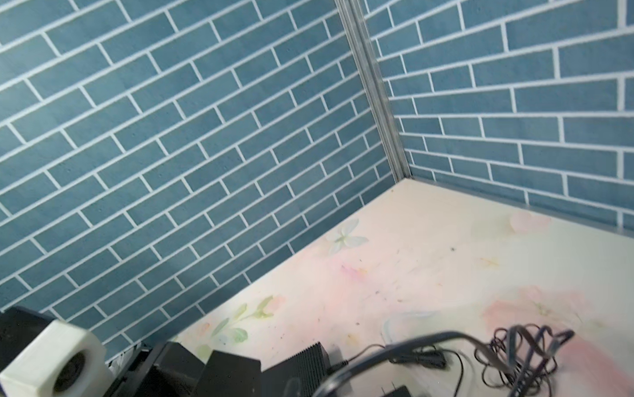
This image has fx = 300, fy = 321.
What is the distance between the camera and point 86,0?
50cm
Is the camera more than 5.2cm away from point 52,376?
Yes
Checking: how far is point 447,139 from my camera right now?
62cm
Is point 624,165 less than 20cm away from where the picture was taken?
No
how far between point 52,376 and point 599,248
53cm
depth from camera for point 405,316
41cm
